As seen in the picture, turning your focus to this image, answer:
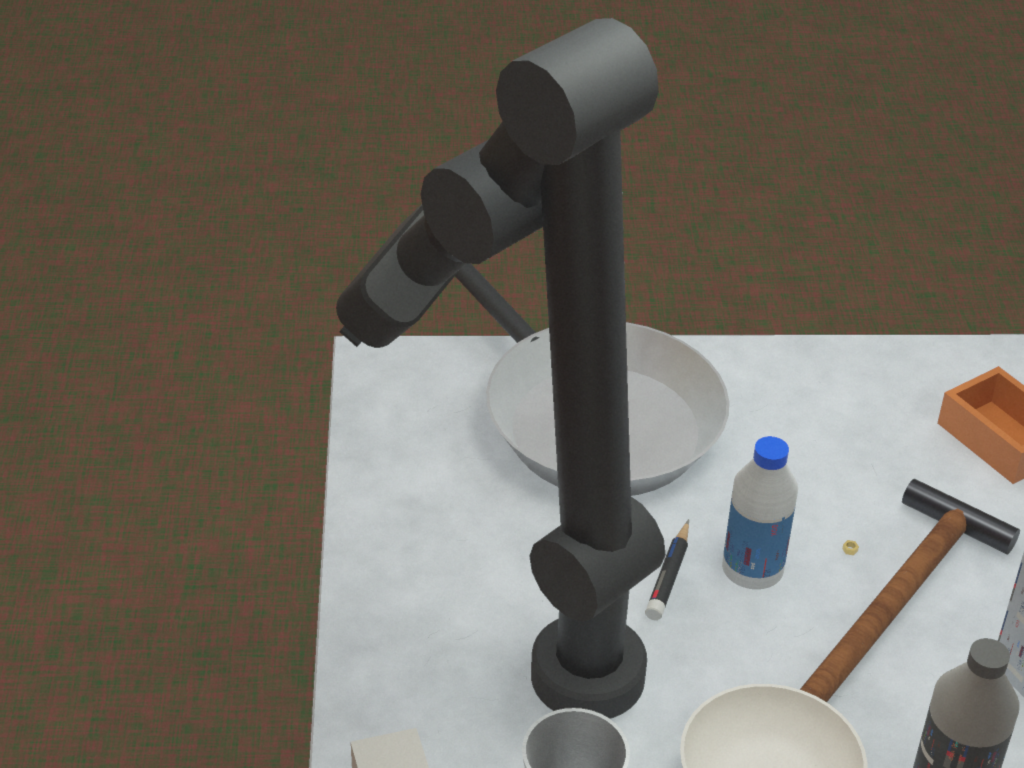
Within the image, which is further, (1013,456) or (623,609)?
(1013,456)

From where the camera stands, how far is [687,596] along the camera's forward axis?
5.575 ft

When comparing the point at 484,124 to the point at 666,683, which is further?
the point at 484,124

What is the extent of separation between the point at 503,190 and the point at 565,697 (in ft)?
1.559

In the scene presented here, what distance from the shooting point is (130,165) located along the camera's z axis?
3317 millimetres

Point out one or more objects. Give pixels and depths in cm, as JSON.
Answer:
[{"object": "hammer", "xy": [909, 578], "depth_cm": 168.9}, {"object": "bottle", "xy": [760, 517], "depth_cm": 164.8}]

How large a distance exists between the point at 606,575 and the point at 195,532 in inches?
49.92

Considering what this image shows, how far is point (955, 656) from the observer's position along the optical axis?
1.653 metres

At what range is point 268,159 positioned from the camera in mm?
3342

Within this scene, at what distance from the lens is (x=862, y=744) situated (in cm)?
152.6

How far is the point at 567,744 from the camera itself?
4.906 ft

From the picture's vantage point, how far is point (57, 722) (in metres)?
2.370

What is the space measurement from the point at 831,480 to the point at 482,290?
41.1cm

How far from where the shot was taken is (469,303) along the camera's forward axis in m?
3.042

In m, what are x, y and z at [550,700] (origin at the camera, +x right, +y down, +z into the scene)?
(0.033, 0.269, 1.584)

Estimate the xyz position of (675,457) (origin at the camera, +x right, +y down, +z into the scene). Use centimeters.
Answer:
(16.1, 7.2, 183.4)

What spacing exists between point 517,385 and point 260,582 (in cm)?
80.5
